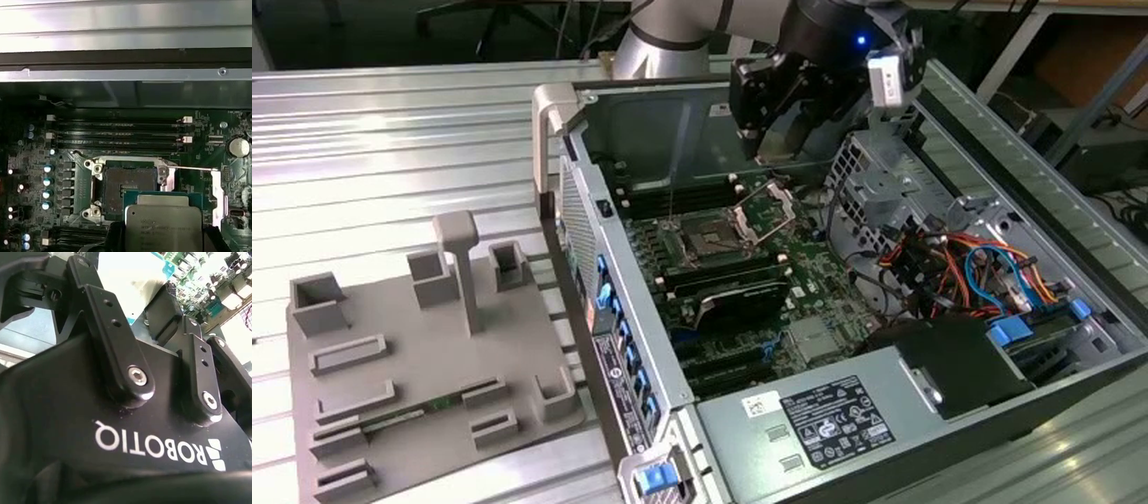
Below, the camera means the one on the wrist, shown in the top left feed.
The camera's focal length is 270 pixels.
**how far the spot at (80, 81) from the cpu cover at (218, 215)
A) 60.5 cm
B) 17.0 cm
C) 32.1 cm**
B

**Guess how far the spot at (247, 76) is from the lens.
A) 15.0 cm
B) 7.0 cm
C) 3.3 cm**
A

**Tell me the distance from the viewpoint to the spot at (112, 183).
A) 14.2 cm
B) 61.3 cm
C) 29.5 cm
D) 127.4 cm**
C

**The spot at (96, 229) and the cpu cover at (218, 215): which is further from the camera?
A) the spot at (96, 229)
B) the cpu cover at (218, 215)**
A

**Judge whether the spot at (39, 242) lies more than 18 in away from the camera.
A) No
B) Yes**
A

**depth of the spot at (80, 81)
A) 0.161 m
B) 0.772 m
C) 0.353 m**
A

